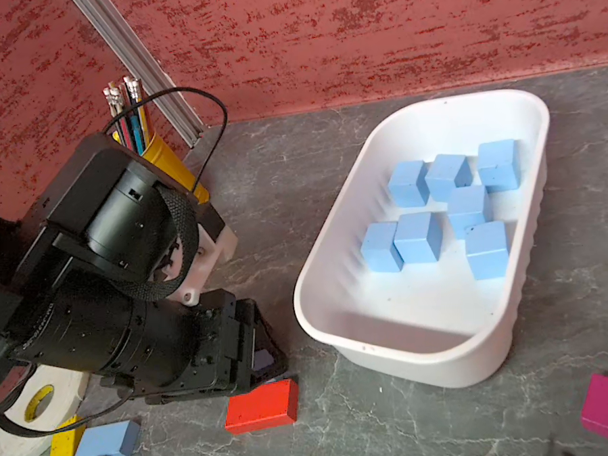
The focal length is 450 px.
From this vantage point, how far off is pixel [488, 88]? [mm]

505 mm

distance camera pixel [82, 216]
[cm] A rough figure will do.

26 cm

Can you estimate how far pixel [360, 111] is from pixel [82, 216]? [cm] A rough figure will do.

43 cm

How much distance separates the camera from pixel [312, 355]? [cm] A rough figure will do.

40 cm

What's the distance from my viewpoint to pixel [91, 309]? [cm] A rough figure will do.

27 cm

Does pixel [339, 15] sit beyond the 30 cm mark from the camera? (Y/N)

Y

